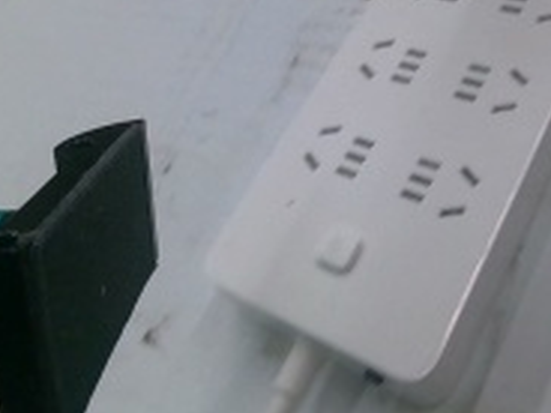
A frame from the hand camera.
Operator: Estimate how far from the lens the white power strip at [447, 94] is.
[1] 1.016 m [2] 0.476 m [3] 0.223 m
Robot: 3
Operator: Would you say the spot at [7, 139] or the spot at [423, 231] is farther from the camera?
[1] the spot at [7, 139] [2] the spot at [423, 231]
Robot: 1
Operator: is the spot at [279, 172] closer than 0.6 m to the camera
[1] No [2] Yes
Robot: 2
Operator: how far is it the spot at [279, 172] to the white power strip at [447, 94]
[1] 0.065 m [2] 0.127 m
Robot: 1
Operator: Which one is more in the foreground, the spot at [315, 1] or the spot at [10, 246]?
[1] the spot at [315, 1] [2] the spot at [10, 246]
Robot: 2
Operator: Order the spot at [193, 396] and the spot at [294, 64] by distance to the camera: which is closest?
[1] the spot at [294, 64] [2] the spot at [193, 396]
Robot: 2
